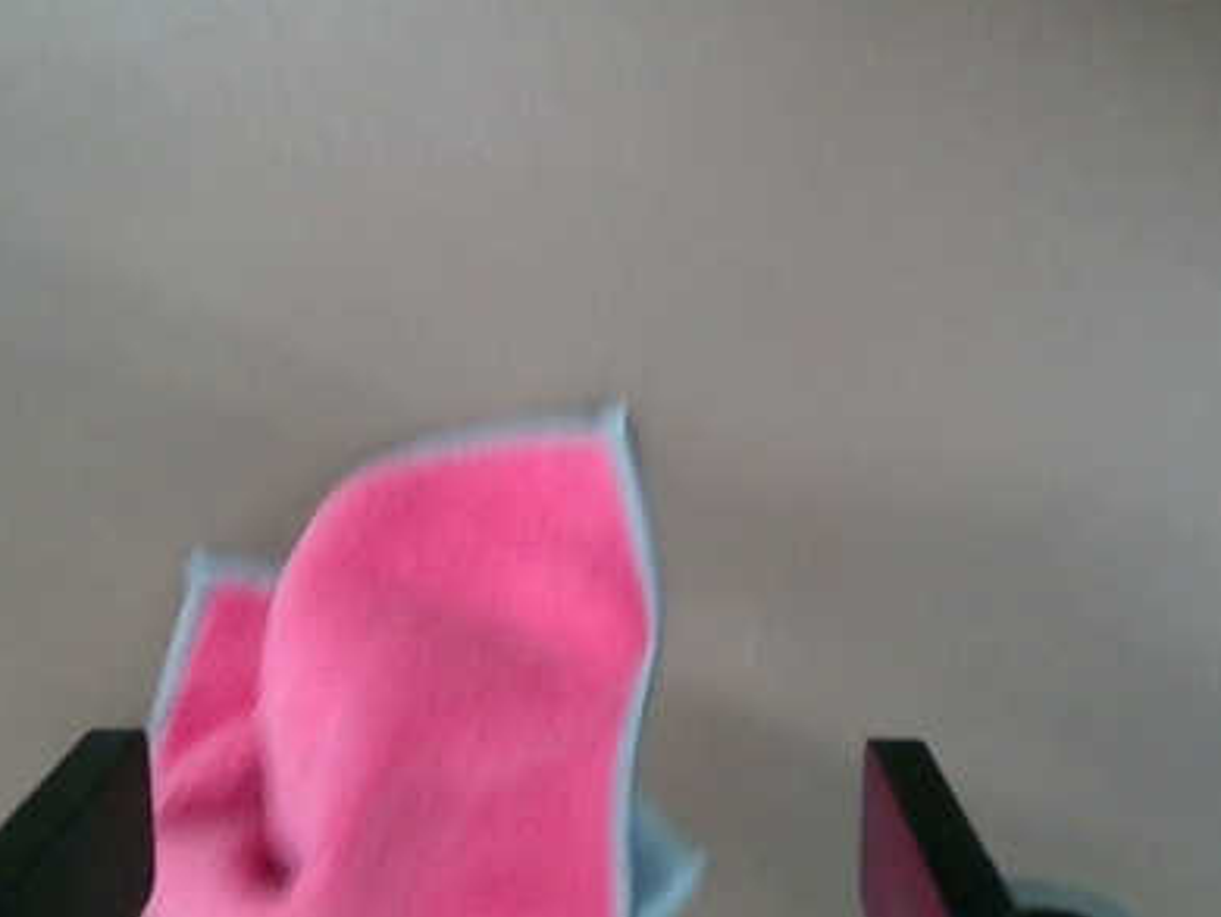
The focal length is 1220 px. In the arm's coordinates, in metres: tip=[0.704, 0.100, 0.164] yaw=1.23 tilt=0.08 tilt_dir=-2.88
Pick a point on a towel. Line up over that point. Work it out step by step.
Towel: pixel (421, 871)
Going straight down, the gripper lands at: (582, 515)
Gap right in the picture ~ -0.041 m
Gap up in the picture ~ -0.089 m
Picture right, in the arm's axes = (cos(yaw), sin(yaw)) = (cos(1.23), sin(1.23)) = (0.334, 0.942)
Picture up, in the arm's axes = (-sin(yaw), cos(yaw)) = (-0.942, 0.334)
Move = gap right * picture right + gap up * picture up = -0.041 * (0.334, 0.942) + (-0.089) * (-0.942, 0.334) = (0.070, -0.068) m
Target = tip + move = (0.704, 0.100) + (0.070, -0.068) = (0.774, 0.032) m
Distance to move = sqrt(0.070**2 + (-0.068)**2) = 0.098 m
Lined up to begin with (within 0.02 m)? 0.098 >= 0.02, so no
